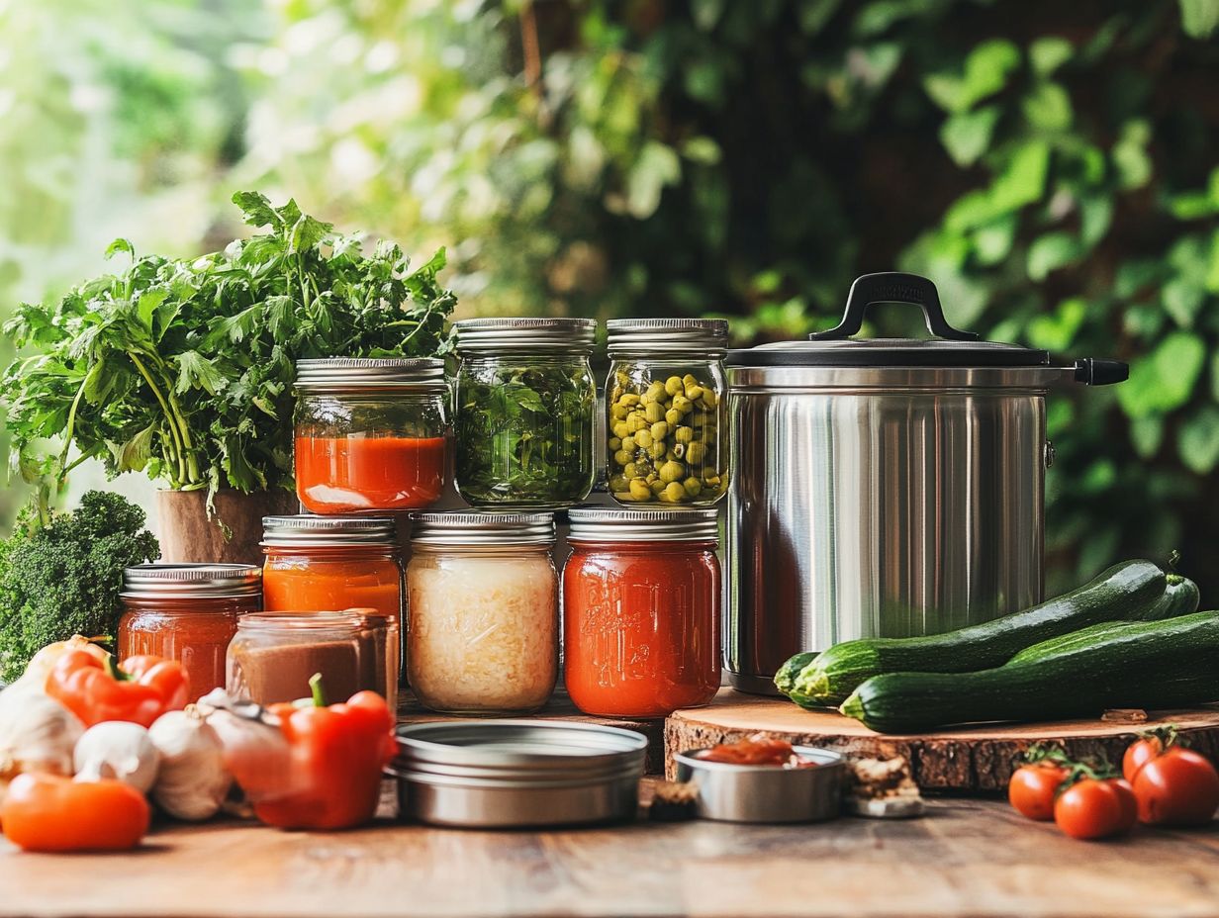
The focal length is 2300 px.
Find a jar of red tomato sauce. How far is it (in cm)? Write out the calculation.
Position in the image: (641, 609)
Opposite edges: (639, 714), (644, 509)
Span in pixels = √((644 − 639)² + (714 − 509)²) = 205 px
Actual span ≈ 12.2 cm
Distance from the camera = focal length × actual span / span in pixels = 2300 × 12.2 / 205 = 136.9 cm
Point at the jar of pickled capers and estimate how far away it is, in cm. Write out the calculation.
Position in the image: (667, 411)
Opposite edges: (667, 319), (667, 504)
Span in pixels = 504 − 319 = 185 px
Actual span ≈ 11.4 cm
Distance from the camera = focal length × actual span / span in pixels = 2300 × 11.4 / 185 = 141.7 cm
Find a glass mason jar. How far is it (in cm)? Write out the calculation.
Position in the image: (482, 612)
Opposite edges: (482, 514), (484, 712)
Span in pixels = √((484 − 482)² + (712 − 514)²) = 198 px
Actual span ≈ 11.9 cm
Distance from the camera = focal length × actual span / span in pixels = 2300 × 11.9 / 198 = 138.2 cm
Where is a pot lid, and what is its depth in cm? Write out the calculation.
Position in the image: (890, 347)
Opposite edges: (729, 352), (1046, 352)
Span in pixels = 1046 − 729 = 317 px
Actual span ≈ 19.6 cm
Distance from the camera = focal length × actual span / span in pixels = 2300 × 19.6 / 317 = 142.2 cm
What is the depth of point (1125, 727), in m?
1.331
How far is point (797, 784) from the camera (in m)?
1.237
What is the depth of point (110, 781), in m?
1.182
